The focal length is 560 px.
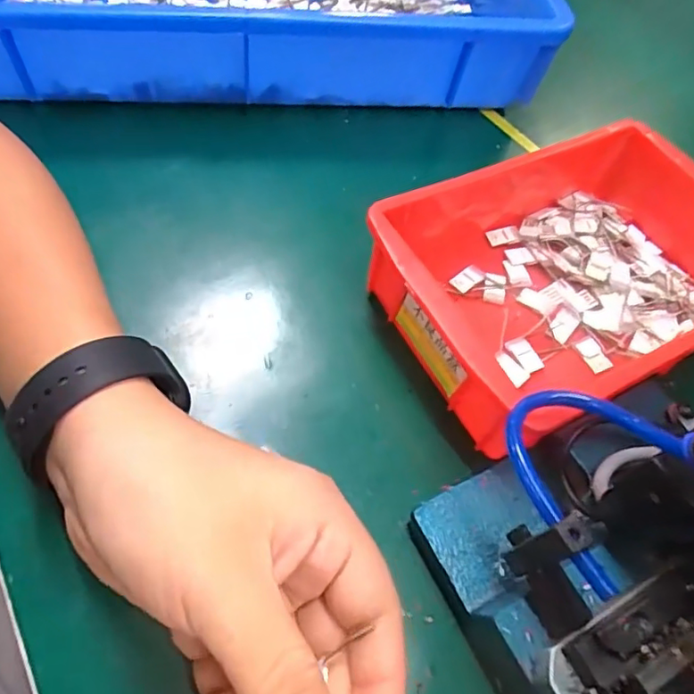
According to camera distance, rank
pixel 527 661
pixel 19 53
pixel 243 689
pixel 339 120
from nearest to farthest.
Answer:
pixel 243 689, pixel 527 661, pixel 19 53, pixel 339 120

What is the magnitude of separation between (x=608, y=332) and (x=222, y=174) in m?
0.253

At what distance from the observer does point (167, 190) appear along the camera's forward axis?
1.141 ft

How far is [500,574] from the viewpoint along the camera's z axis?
0.242 metres

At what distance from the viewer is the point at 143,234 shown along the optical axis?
0.336 m

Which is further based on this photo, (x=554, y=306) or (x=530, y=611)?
(x=554, y=306)

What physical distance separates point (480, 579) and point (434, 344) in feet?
0.346

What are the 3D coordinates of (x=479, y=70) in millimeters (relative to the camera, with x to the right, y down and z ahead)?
(94, -198, 382)

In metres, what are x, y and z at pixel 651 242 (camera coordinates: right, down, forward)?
(0.190, -0.068, 0.354)

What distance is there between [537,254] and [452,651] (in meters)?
0.212

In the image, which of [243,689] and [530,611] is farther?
[530,611]

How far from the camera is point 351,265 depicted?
0.331 metres

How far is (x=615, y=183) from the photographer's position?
0.360 meters

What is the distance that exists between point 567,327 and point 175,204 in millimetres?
248

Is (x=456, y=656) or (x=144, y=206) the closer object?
(x=456, y=656)

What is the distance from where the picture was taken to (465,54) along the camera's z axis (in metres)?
0.365

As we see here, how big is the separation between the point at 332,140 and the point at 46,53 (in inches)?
7.53

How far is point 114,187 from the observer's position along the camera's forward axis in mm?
349

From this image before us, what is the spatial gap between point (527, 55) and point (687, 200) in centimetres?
14.8

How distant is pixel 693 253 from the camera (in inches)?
13.29

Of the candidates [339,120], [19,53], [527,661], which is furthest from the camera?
[339,120]

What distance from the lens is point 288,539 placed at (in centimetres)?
19.2

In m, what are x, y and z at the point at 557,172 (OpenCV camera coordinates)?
(0.128, -0.107, 0.335)
